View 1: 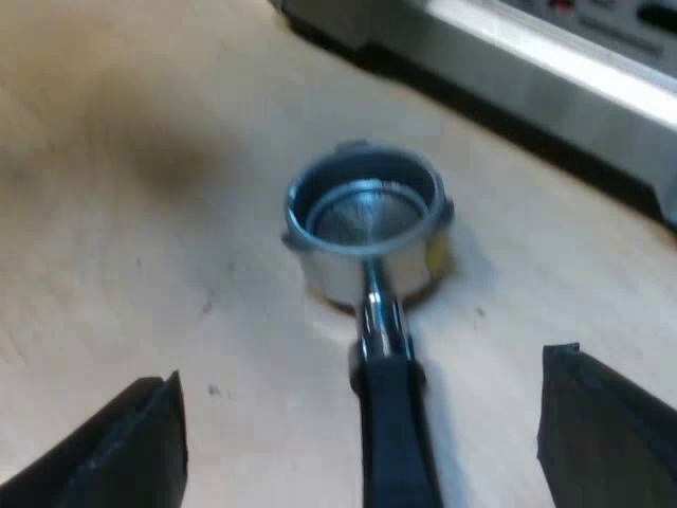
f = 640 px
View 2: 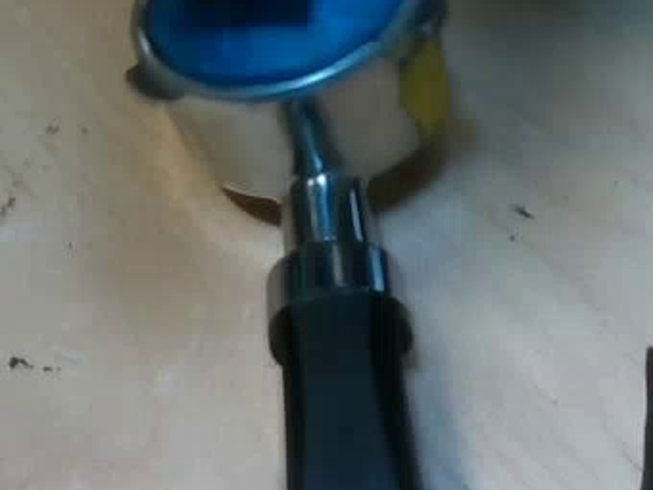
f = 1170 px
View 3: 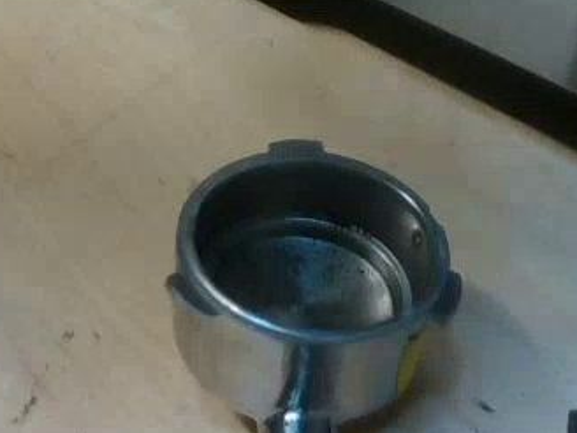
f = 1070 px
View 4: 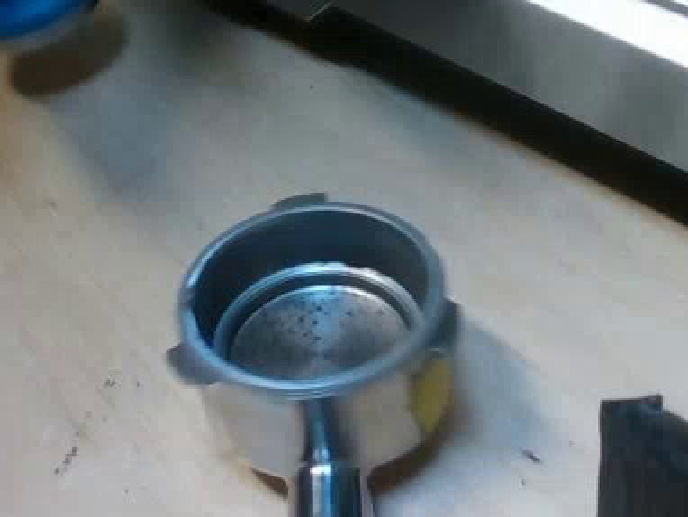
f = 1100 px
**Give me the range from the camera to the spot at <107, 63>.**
Somewhere near 369 mm.

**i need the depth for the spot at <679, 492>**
Estimated at 95 mm.

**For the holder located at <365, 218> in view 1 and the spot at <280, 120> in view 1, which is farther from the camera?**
The spot at <280, 120> in view 1 is deeper.

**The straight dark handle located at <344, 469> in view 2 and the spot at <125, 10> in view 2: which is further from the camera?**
The spot at <125, 10> in view 2 is the more distant one.

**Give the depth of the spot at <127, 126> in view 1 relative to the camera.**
Close to 336 mm.

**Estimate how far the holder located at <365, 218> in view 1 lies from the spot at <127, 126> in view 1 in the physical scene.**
Around 152 mm, point to point.

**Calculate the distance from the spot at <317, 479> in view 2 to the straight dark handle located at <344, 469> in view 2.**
It comes to 5 mm.

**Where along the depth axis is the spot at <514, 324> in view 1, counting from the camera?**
Its depth is about 250 mm.

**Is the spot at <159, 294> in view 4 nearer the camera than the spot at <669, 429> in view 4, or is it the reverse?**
That would be the spot at <669, 429> in view 4.

